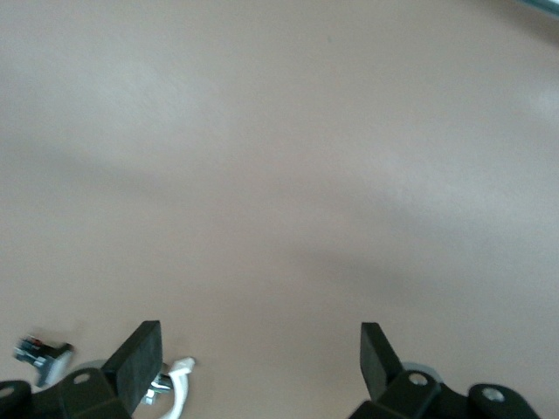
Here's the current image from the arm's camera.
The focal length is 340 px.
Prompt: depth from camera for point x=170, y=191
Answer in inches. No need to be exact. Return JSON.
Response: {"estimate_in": 17}

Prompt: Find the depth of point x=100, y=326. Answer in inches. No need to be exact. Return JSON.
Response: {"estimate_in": 18}

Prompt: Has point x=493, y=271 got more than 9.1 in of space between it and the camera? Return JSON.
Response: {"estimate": true}

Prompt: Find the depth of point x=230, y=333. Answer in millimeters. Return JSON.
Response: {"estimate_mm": 472}

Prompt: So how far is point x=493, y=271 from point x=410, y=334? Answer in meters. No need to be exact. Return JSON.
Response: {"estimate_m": 0.15}

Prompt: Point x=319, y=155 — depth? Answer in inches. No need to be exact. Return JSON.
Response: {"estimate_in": 17}

